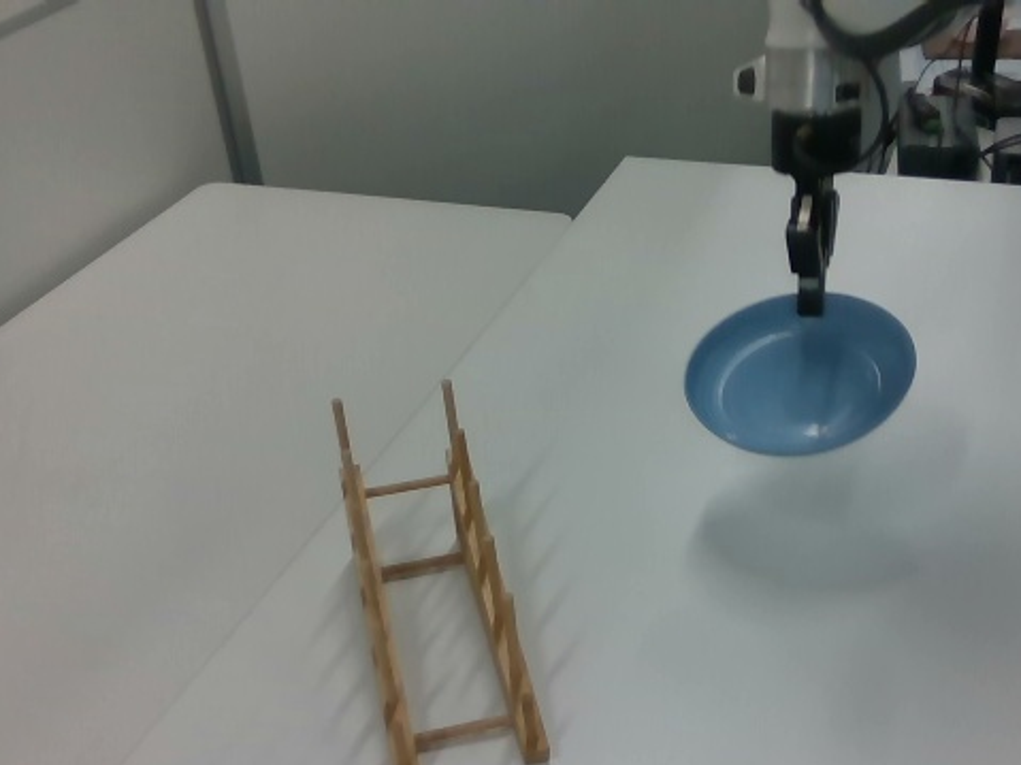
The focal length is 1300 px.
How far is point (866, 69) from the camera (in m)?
1.075
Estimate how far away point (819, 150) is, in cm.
109.4
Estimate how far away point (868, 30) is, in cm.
93.8
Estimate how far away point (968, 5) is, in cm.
90.8
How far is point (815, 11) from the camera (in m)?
0.966
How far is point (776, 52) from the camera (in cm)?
107.4
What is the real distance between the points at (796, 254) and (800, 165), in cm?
7.6
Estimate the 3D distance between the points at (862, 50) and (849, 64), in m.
0.106
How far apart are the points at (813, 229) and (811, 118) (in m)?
0.106
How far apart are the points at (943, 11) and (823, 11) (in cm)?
8.5
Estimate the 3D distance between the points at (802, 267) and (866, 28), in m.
0.247
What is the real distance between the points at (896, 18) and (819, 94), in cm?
14.4
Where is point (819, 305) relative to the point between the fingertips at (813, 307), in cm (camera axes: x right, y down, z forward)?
0.3, 0.0, -1.2
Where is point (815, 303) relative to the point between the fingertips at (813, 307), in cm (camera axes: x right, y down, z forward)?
-0.2, -0.1, -1.9
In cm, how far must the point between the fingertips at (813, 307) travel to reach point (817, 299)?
2.0
